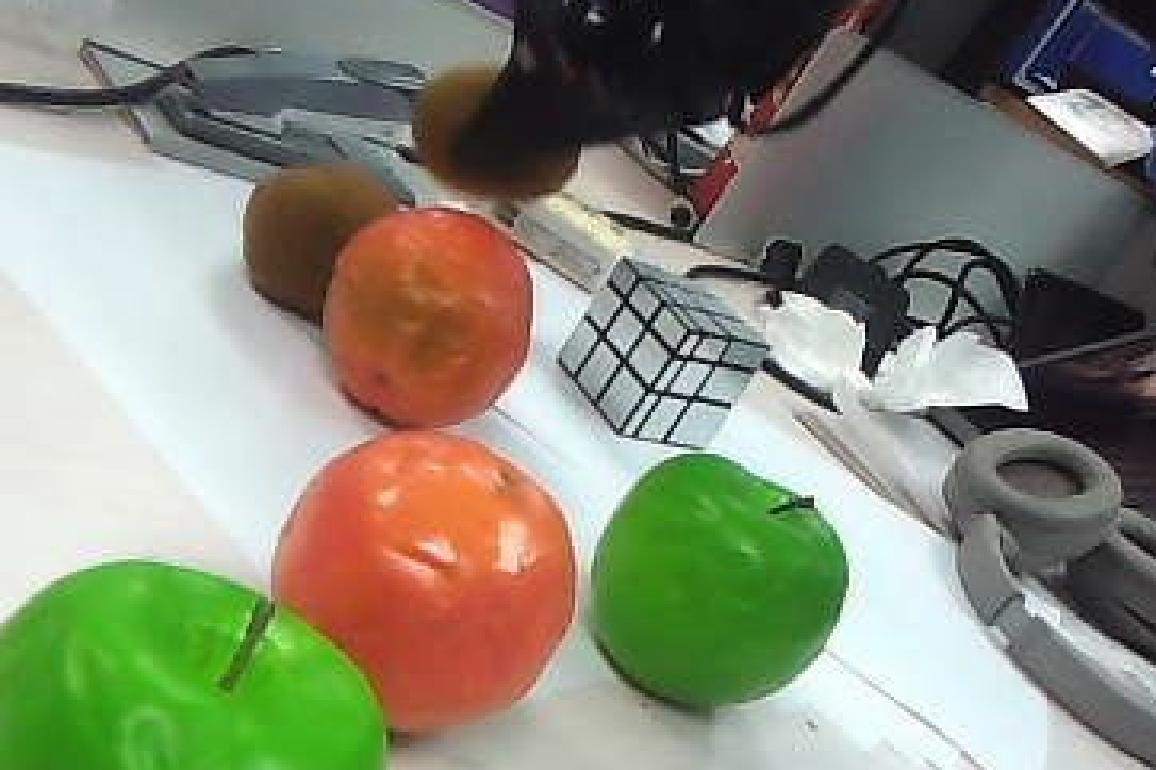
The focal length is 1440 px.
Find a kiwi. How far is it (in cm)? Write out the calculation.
Pixel: (301, 218)
Edge pixels: (259, 291), (349, 163)
Apparent span = sqrt((349 - 259)^2 + (291 - 163)^2) = 156 px
True span ≈ 5.9 cm
Distance from the camera = focal length * true span / apparent span = 1440 * 5.9 / 156 = 54.5 cm
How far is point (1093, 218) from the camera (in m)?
1.162
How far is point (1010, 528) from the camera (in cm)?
74.3
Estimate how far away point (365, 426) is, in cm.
51.5
